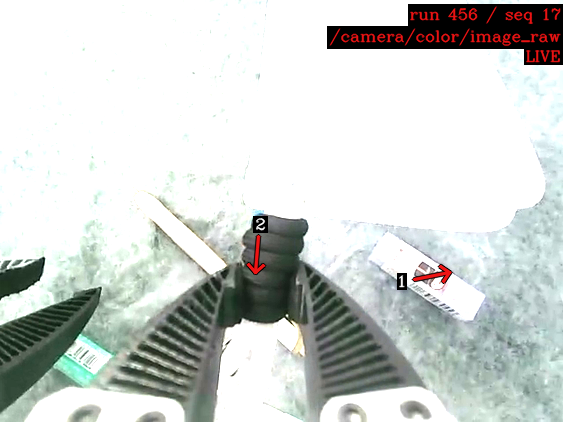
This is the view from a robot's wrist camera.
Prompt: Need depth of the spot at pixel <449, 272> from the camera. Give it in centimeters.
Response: 21.1

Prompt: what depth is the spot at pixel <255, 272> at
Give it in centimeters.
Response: 12.8

